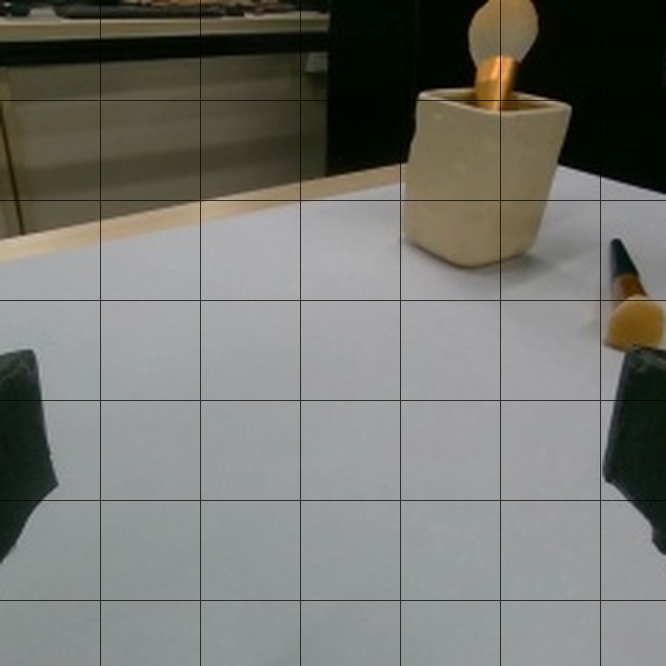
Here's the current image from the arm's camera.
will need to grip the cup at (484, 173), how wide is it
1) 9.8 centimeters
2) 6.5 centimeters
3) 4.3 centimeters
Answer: 1) 9.8 centimeters
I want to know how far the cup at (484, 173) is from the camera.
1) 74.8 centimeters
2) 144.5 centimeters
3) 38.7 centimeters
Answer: 3) 38.7 centimeters
